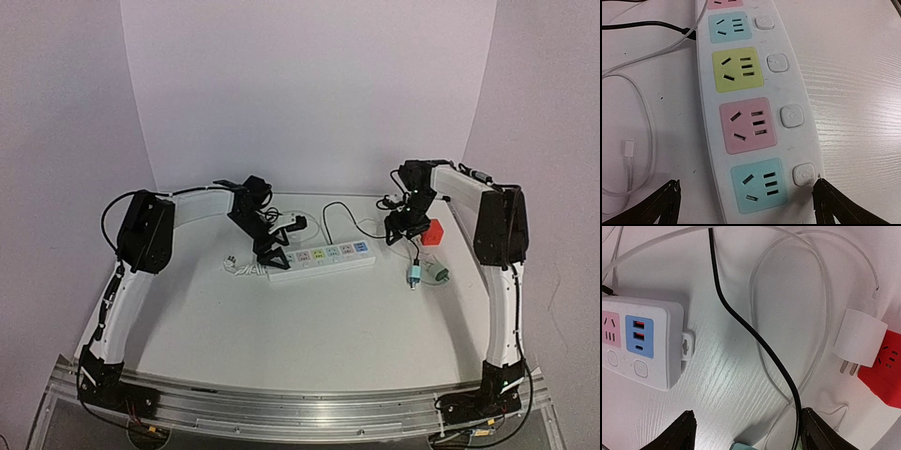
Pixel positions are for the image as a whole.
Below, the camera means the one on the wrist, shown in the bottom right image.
What's the distance between the gripper's fingertips and the white charger at (859, 340)? Use cm.

10.7 centimeters

